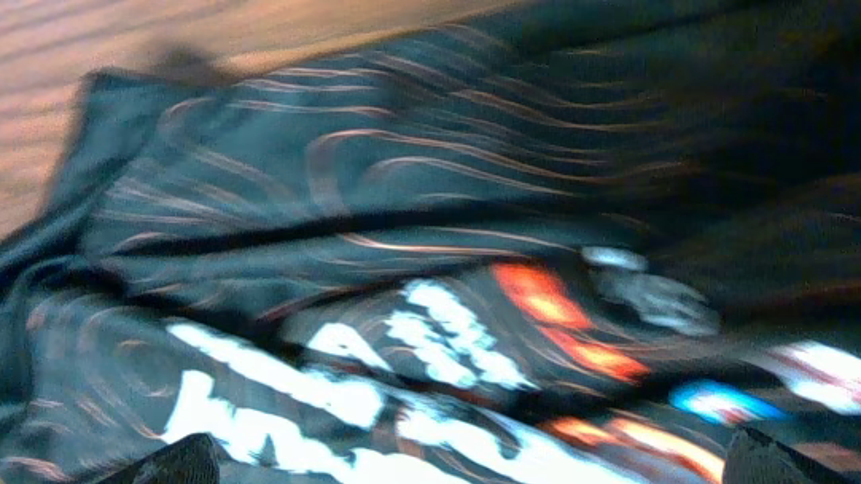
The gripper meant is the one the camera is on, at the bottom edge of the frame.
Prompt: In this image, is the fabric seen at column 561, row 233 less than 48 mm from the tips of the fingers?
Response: No

